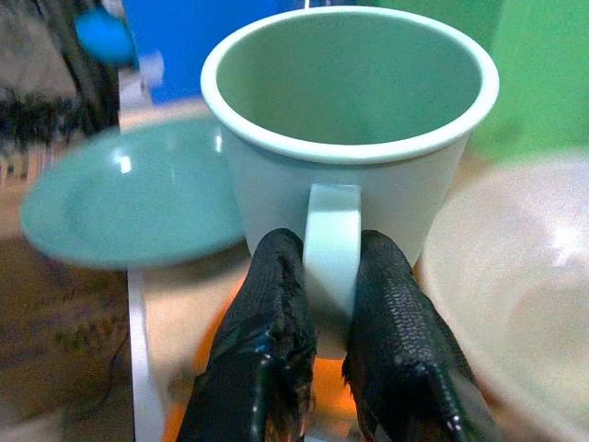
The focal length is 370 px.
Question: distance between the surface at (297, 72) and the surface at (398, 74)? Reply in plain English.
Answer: Straight-line distance, the surface at (297, 72) to the surface at (398, 74): 3.6 centimeters.

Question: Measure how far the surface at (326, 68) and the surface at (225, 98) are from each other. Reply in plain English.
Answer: Straight-line distance, the surface at (326, 68) to the surface at (225, 98): 4.9 centimeters.

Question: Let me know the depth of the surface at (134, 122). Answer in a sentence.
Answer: The z-distance from the camera to the surface at (134, 122) is 43.9 centimeters.

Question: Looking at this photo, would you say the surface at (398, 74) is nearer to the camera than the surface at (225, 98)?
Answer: Nope

